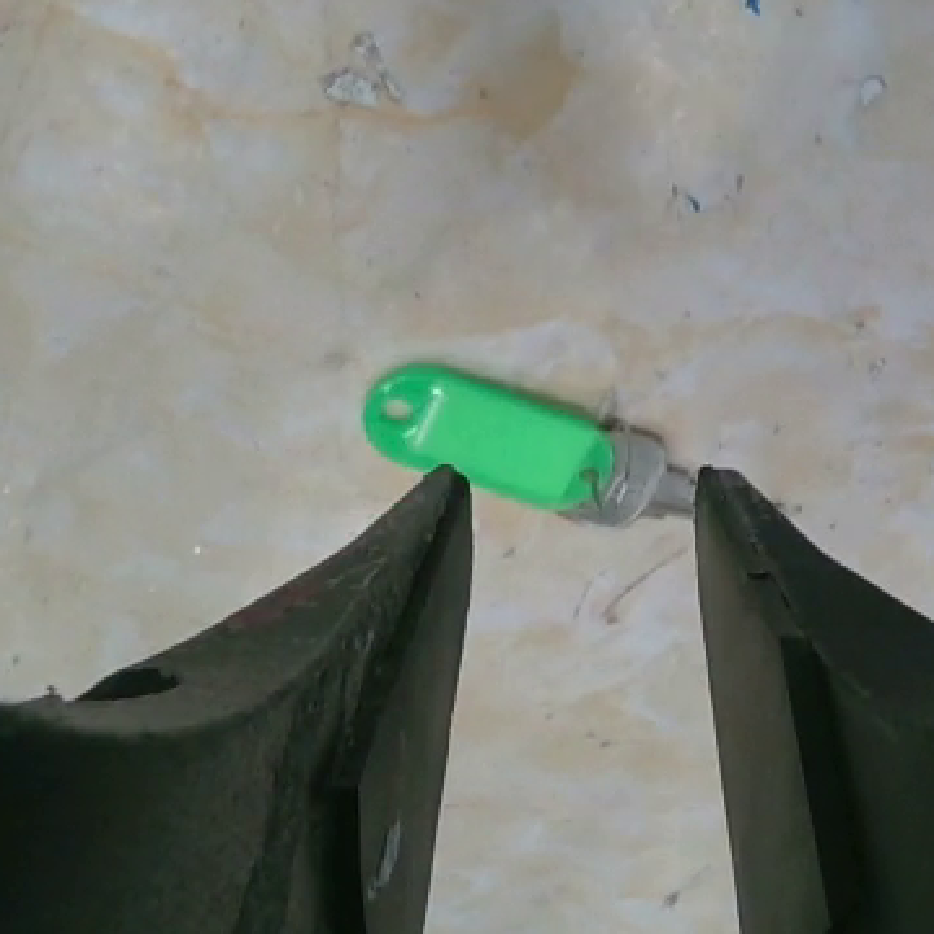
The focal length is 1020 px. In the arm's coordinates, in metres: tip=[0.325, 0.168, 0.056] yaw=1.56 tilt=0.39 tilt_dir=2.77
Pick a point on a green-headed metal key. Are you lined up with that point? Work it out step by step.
Green-headed metal key: pixel (520, 447)
Spot straight below the gripper: (557, 340)
Offset right in the image ≈ -0.008 m
Offset up in the image ≈ -0.021 m
Image right, in the arm's axes = (cos(yaw), sin(yaw)) = (cos(1.56), sin(1.56)) = (0.011, 1.000)
Image up, in the arm's axes = (-sin(yaw), cos(yaw)) = (-1.000, 0.011)
Move = offset right × image right + offset up × image up = -0.008 × (0.011, 1.000) + (-0.021) × (-1.000, 0.011) = (0.021, -0.008) m
New position = tip + move = (0.325, 0.168) + (0.021, -0.008) = (0.346, 0.160) m
Distance to move = √(0.021² + (-0.008)²) = 0.022 m
Lined up (within 0.02 m)? 0.022 ≥ 0.02, so no
